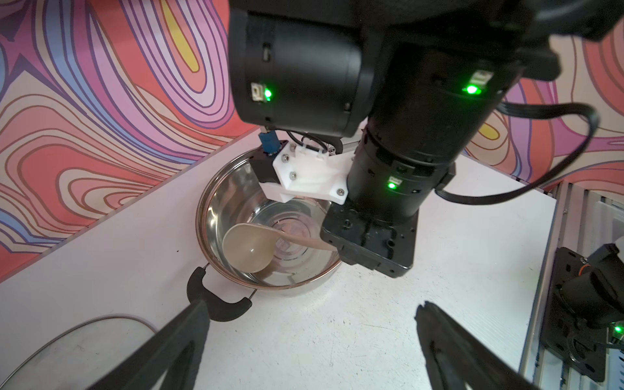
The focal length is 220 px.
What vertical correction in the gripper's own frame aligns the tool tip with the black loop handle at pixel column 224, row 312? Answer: The gripper's vertical error to the black loop handle at pixel column 224, row 312, expressed in its own frame, is 14.0 cm down.
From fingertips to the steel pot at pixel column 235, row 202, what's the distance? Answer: Measured at the fingertips, my distance to the steel pot at pixel column 235, row 202 is 34.1 cm.
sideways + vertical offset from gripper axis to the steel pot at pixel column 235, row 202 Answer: To line the gripper up with the steel pot at pixel column 235, row 202 in its own frame, it should move 14.4 cm left and 11.0 cm down.
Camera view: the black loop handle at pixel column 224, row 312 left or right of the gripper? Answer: Relative to the end effector, the black loop handle at pixel column 224, row 312 falls on the left.
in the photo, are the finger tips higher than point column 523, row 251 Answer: No.
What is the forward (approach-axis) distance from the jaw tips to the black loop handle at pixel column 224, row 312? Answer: In the gripper's forward direction, the gap from the tips to the black loop handle at pixel column 224, row 312 measures 10.2 cm.
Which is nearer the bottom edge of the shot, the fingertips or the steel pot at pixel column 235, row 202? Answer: The fingertips are closer to the bottom edge than the steel pot at pixel column 235, row 202.
